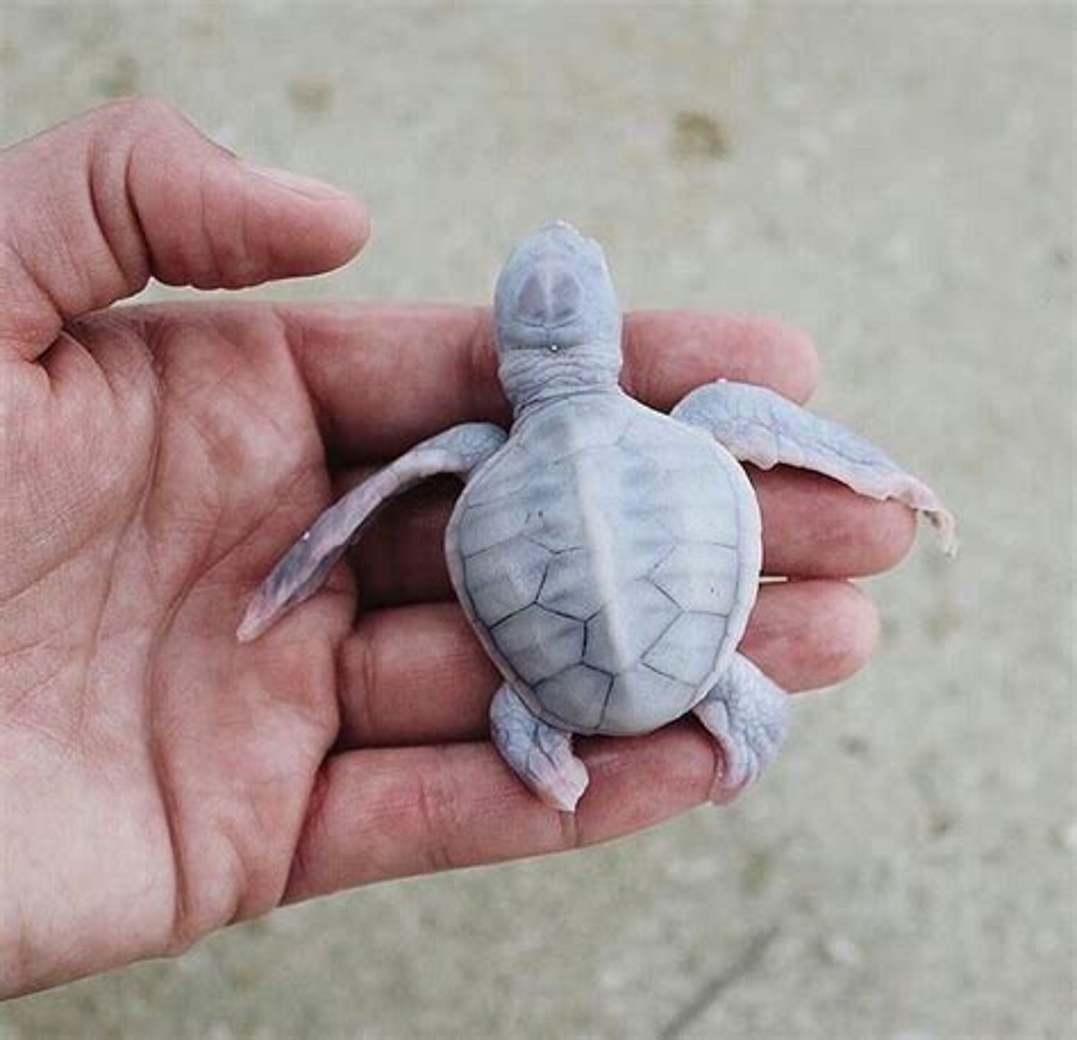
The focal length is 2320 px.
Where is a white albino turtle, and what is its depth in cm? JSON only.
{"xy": [600, 530], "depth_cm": 31.3}
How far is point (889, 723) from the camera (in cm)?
41.1
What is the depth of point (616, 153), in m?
0.451
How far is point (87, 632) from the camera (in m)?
0.318
